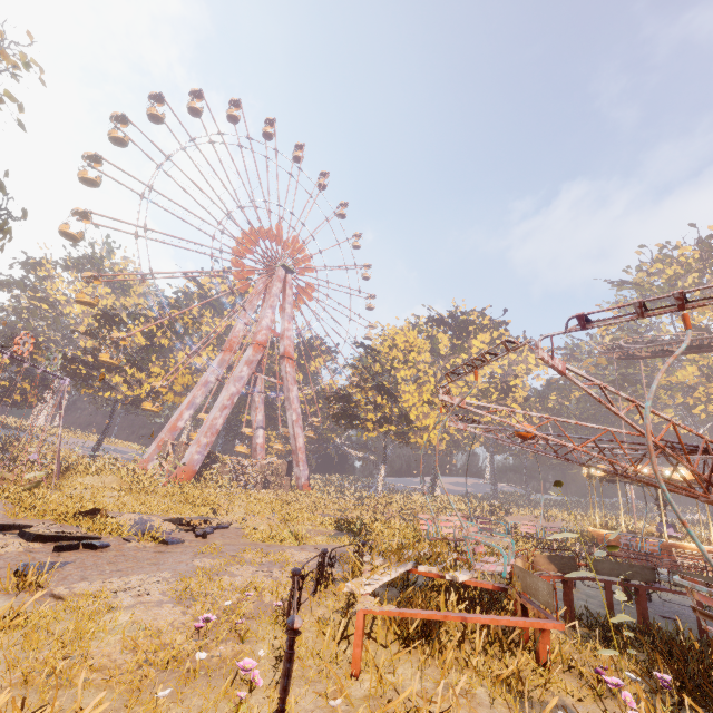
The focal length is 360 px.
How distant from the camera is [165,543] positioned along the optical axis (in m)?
10.5

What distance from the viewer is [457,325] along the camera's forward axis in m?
53.5

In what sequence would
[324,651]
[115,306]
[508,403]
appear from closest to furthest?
[324,651] < [508,403] < [115,306]

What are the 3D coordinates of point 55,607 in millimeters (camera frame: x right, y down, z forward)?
(-4573, 3812, 5410)

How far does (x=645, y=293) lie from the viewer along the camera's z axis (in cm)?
5772

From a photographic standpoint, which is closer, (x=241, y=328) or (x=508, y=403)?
(x=241, y=328)

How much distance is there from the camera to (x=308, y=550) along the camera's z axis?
10570 millimetres

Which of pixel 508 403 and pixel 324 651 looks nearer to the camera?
pixel 324 651

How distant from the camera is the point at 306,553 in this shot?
399 inches

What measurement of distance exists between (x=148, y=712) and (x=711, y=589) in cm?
463

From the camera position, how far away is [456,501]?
4494 cm

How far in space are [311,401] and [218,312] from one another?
25.7 meters

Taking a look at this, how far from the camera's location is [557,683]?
180 inches

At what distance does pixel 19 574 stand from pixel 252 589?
442 cm

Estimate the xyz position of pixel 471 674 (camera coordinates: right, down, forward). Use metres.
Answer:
(1.44, 3.98, 4.46)

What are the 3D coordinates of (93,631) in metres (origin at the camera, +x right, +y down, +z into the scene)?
(-3.00, 3.13, 4.06)

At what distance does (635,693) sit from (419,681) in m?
2.57

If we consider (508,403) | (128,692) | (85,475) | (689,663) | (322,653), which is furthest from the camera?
(508,403)

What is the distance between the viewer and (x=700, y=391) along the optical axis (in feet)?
154

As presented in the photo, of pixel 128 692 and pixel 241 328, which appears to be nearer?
pixel 128 692

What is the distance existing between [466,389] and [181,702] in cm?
4819

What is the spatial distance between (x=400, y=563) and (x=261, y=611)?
2.49m

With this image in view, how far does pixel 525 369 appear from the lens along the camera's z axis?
71.8m
